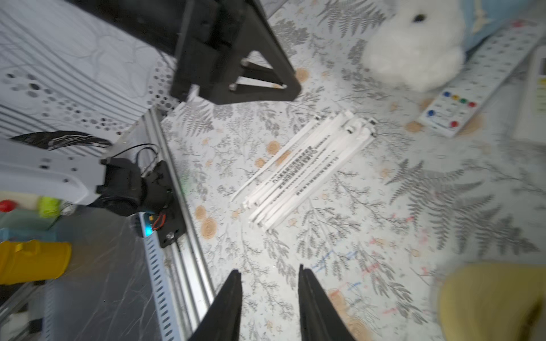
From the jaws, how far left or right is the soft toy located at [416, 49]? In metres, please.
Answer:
From here, 0.186 m to the right.
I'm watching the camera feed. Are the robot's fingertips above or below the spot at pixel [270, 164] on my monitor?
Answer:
In the picture, the robot's fingertips are below the spot at pixel [270, 164].
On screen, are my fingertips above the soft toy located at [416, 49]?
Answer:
No.
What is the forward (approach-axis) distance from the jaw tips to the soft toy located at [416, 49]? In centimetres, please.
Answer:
Something like 22.6 cm.
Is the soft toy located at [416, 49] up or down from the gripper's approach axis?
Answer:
Move up.
